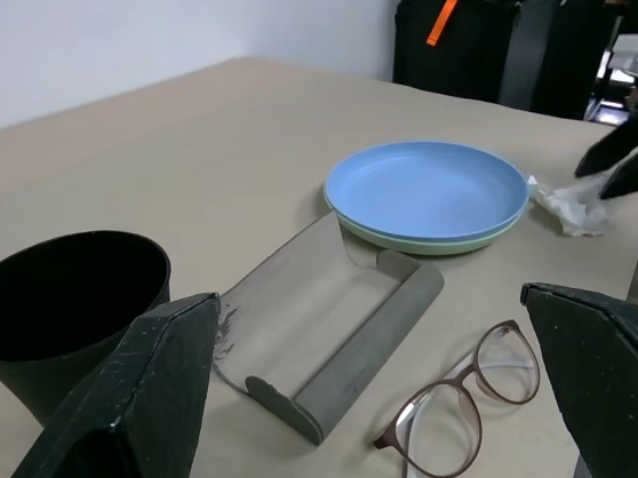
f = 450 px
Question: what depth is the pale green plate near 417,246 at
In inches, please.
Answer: 14.5

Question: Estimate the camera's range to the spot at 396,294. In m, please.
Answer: 0.320

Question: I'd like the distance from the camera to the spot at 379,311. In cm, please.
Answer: 30.8

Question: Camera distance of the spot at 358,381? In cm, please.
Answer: 26.0

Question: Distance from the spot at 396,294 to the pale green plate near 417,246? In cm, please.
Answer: 6.4

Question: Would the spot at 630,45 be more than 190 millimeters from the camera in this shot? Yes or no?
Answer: Yes.

